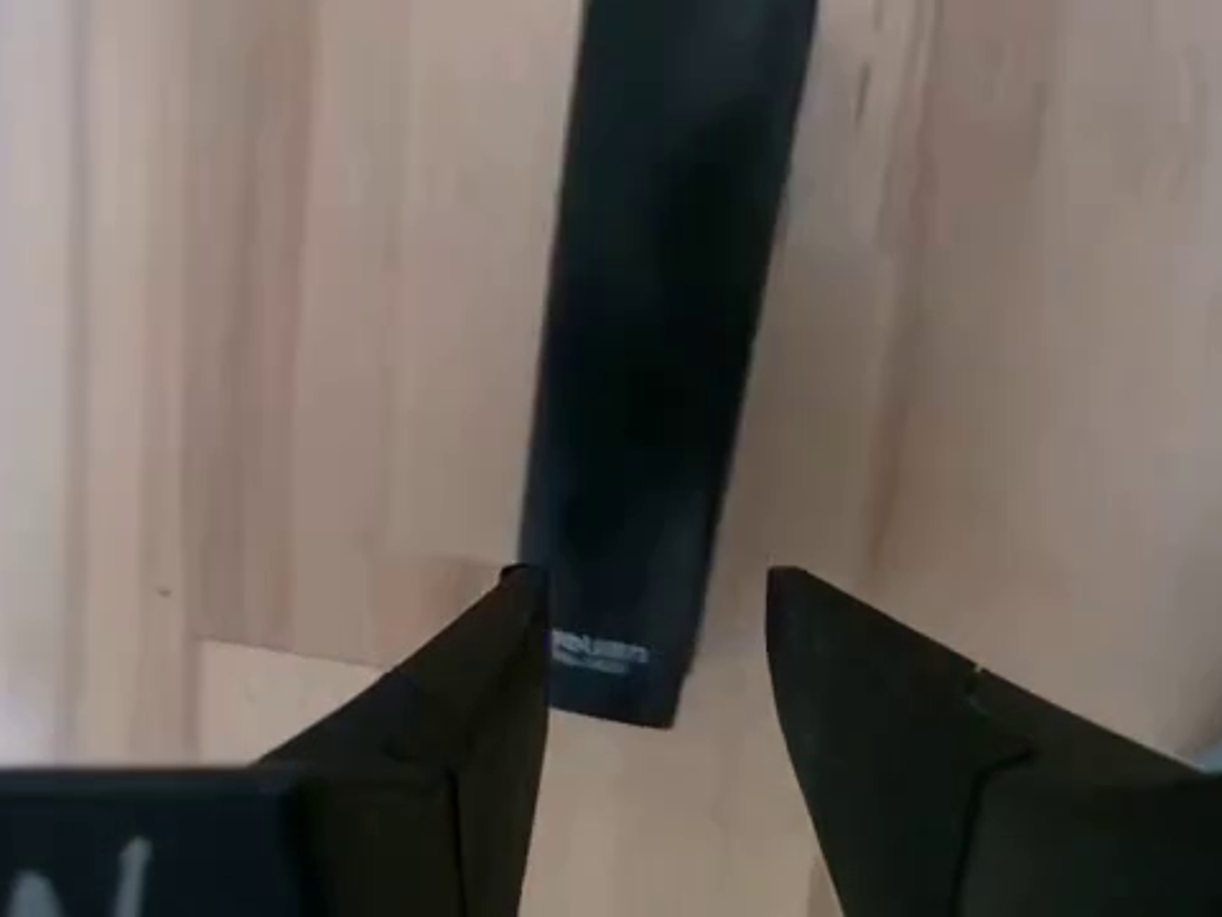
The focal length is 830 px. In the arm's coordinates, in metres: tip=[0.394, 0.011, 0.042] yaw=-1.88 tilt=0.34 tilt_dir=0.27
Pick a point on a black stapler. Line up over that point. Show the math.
Black stapler: pixel (660, 357)
Spot straight below the gripper: (675, 589)
Gap right in the image ≈ -0.001 m
Gap up in the image ≈ 0.034 m
Image right, in the arm's axes = (cos(yaw), sin(yaw)) = (cos(-1.88), sin(-1.88)) = (-0.304, -0.953)
Image up, in the arm's axes = (-sin(yaw), cos(yaw)) = (0.953, -0.304)
Move = gap right * image right + gap up * image up = -0.001 * (-0.304, -0.953) + 0.034 * (0.953, -0.304) = (0.033, -0.009) m
New position = tip + move = (0.394, 0.011) + (0.033, -0.009) = (0.427, 0.002) m
Distance to move = sqrt(0.033^2 + (-0.009)^2) = 0.034 m
Lined up already (within 0.02 m)? 0.034 >= 0.02, so no
